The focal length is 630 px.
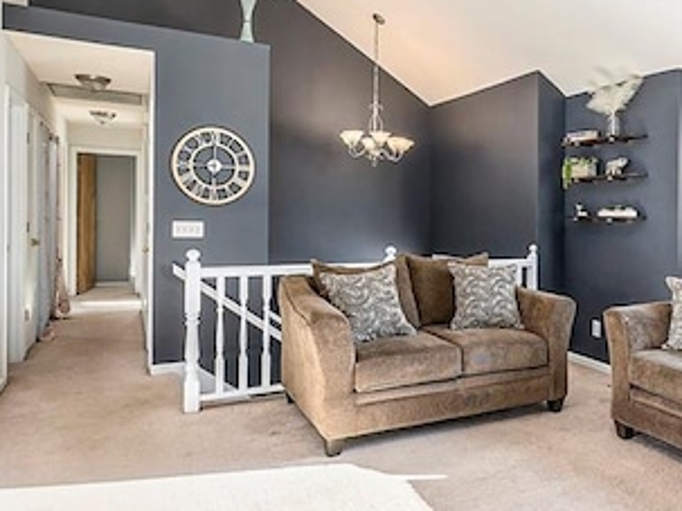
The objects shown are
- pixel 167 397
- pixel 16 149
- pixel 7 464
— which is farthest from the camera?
pixel 16 149

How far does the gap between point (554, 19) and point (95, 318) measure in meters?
6.08

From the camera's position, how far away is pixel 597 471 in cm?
292

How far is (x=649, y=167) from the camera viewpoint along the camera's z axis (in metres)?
4.42

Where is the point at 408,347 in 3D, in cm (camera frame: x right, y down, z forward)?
(40, 51, 353)

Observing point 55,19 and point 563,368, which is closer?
point 563,368

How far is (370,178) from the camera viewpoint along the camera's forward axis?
709cm

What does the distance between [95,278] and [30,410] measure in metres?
7.51

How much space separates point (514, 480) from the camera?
2895mm

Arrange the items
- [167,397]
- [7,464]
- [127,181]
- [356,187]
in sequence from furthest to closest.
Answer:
[127,181] → [356,187] → [167,397] → [7,464]

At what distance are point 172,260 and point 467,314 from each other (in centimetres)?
241

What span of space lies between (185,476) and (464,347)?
60.8 inches

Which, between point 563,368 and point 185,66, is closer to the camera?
point 563,368

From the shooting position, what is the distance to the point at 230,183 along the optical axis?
5294mm

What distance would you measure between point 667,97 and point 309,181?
3.81 m

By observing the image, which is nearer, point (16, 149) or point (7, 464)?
point (7, 464)

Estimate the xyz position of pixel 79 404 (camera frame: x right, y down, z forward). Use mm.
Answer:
(-1575, 917, 4456)

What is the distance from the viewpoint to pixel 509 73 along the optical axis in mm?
5499

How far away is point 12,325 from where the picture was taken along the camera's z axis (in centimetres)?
549

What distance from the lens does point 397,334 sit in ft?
12.4

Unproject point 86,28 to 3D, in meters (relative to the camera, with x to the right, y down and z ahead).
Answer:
(-1.77, -1.67, 4.92)

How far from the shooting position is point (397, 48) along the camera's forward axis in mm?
6366

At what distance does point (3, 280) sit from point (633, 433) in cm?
424
